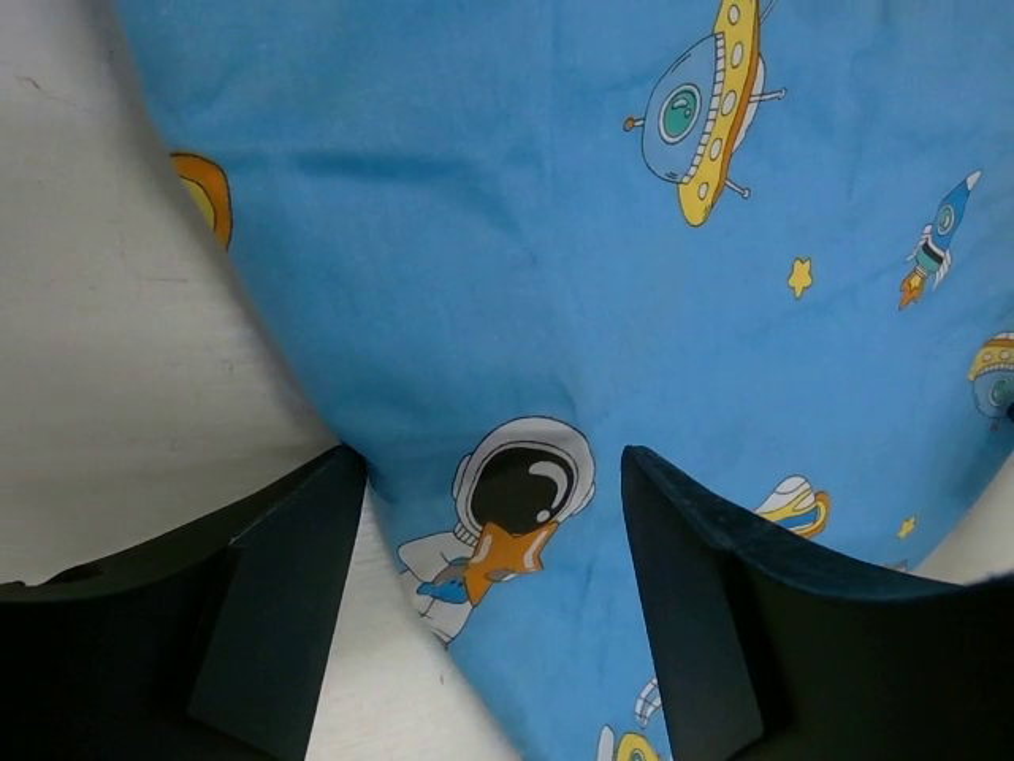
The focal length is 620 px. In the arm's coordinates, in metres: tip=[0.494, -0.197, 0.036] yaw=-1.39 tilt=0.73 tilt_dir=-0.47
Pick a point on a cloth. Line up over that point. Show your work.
Cloth: pixel (536, 237)
Where the gripper would land: (487, 456)
Error right in the image: about 0.015 m
Error up in the image: about 0.050 m
Image right, in the arm's axes = (cos(yaw), sin(yaw)) = (cos(-1.39), sin(-1.39)) = (0.180, -0.984)
Image up, in the arm's axes = (-sin(yaw), cos(yaw)) = (0.984, 0.180)
Move = error right * image right + error up * image up = 0.015 * (0.180, -0.984) + 0.050 * (0.984, 0.180) = (0.052, -0.006) m
Target = tip + move = (0.494, -0.197) + (0.052, -0.006) = (0.546, -0.203) m
Length of the move = sqrt(0.052^2 + (-0.006)^2) = 0.052 m
Lined up before the move (within 0.02 m)? 0.052 >= 0.02, so no
